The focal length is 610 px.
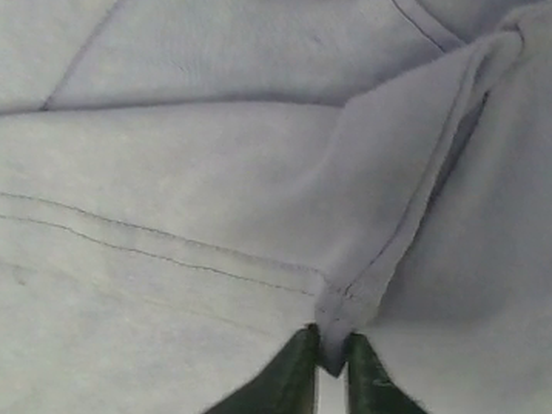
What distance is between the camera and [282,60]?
15.6 cm

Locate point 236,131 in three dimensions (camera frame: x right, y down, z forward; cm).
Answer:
(-0.9, -1.8, 15.6)

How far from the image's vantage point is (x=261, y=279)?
166 millimetres

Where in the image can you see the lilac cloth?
(173, 131)

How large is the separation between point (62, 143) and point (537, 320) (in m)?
0.14

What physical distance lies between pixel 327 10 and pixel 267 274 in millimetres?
69

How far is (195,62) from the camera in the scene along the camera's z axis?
0.539ft

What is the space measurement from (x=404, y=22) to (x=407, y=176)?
1.41 inches

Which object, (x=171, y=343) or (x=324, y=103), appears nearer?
(x=324, y=103)

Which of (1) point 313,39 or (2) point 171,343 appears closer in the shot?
(1) point 313,39

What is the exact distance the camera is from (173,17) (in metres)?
0.16

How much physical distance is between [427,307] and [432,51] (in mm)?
64

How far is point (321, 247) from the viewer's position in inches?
6.17

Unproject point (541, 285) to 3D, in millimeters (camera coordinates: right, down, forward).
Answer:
(68, 20, 147)

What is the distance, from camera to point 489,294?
0.15 meters

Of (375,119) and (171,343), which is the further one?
(171,343)

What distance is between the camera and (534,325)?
0.15 metres

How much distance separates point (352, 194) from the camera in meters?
0.15
